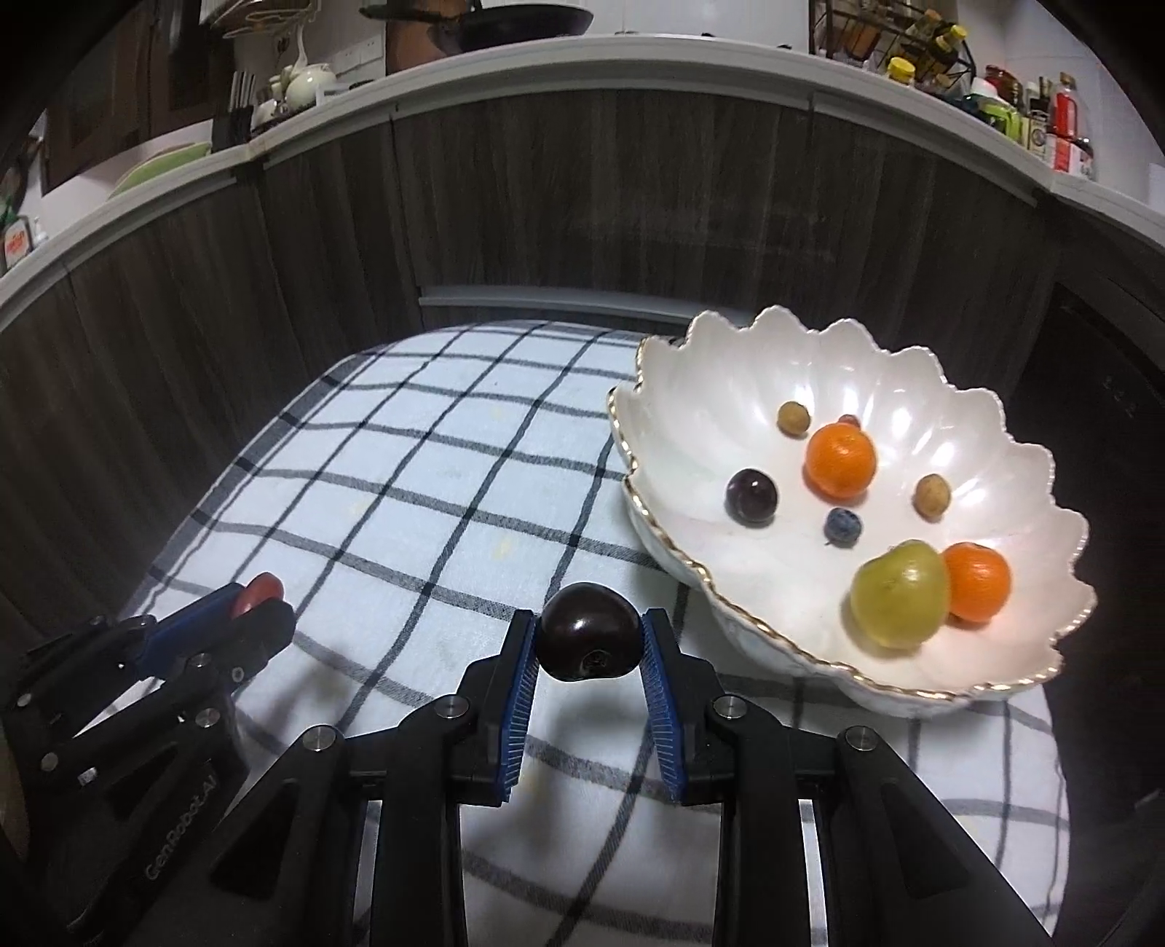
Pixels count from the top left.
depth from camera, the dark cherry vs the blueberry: closer
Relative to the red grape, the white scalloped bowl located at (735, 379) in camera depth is farther.
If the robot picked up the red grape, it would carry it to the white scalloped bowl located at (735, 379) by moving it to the right in the frame.
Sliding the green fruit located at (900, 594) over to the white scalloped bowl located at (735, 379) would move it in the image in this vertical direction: up.
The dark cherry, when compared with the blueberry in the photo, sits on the left.
